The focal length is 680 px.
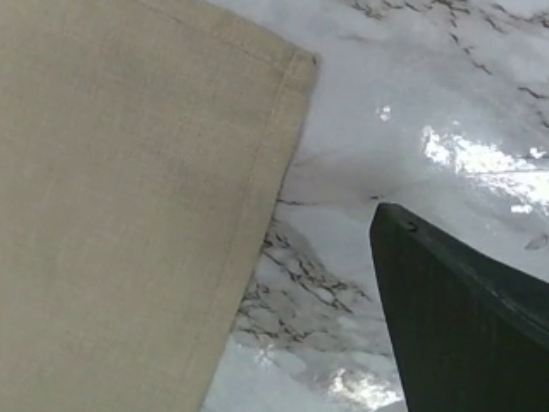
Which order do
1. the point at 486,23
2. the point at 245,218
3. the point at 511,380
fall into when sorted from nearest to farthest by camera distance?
the point at 511,380 → the point at 486,23 → the point at 245,218

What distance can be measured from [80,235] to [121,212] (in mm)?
19

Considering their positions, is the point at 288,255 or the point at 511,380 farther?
the point at 288,255

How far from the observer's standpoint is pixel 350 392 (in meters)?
0.256

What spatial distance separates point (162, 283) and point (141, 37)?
0.300ft

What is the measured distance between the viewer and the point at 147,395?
0.869 ft

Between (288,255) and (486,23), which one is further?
(288,255)

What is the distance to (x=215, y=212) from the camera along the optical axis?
24.7 centimetres

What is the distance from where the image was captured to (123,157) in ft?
0.809

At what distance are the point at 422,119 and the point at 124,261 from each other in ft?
0.392

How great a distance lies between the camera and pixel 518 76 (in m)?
0.228

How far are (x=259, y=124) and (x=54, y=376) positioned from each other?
0.129m

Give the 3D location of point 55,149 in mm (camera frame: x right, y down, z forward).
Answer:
(-83, -21, 248)

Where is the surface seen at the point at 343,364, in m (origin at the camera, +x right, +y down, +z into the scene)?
(0.024, 0.056, 0.254)

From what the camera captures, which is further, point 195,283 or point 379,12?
point 195,283

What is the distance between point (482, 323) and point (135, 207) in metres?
0.174

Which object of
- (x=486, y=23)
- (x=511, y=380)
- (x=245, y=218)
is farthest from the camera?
(x=245, y=218)

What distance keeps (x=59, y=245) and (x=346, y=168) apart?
0.113 m

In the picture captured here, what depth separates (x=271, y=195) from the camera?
0.800 feet

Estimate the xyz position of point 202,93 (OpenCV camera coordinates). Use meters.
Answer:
(-0.026, -0.040, 0.239)

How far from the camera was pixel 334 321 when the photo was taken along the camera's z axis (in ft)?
0.825

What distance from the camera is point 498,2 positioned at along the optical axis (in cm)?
22.4

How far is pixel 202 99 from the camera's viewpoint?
0.785 feet
